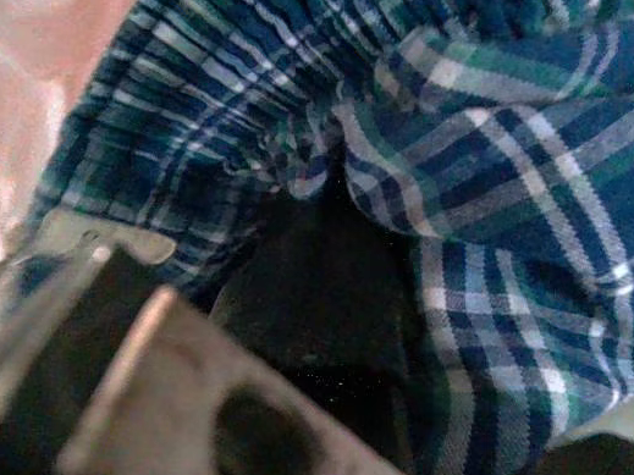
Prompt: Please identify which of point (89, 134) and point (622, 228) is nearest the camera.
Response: point (622, 228)

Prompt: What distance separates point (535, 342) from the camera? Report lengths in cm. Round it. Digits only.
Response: 8

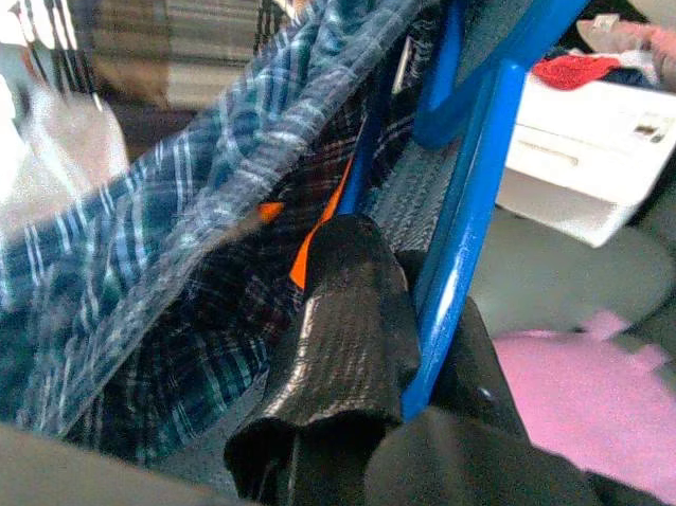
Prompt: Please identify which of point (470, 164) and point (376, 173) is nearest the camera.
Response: point (470, 164)

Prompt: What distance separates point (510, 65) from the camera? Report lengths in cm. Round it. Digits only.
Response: 7

